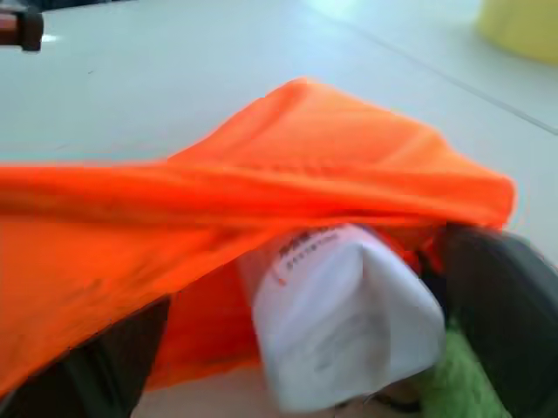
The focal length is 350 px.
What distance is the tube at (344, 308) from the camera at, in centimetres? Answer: 7.3 cm
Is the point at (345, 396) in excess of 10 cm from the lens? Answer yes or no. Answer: no
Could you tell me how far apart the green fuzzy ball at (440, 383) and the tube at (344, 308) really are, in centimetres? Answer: 3.6 cm
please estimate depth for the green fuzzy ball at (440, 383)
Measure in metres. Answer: 0.084 m
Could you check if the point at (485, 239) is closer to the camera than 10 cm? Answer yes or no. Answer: yes
